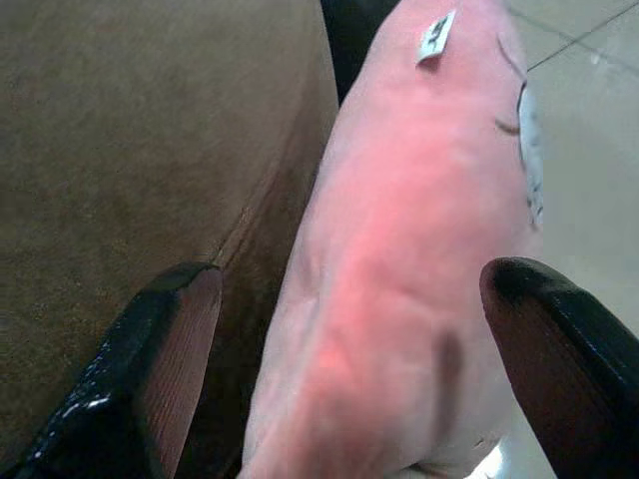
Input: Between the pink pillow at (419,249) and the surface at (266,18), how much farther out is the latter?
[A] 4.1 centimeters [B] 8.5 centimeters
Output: B
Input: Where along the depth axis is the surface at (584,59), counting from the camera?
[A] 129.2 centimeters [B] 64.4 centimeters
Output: B
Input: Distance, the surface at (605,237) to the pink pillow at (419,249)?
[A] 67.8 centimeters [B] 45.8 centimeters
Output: B
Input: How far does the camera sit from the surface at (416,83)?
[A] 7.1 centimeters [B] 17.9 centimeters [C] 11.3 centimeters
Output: B
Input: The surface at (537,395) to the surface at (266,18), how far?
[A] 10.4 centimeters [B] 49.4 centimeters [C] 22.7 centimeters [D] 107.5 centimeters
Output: C
